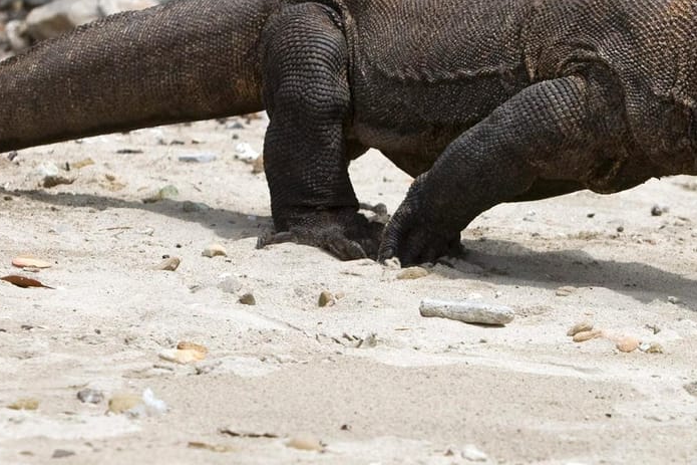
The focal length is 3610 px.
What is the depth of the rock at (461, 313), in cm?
907.8
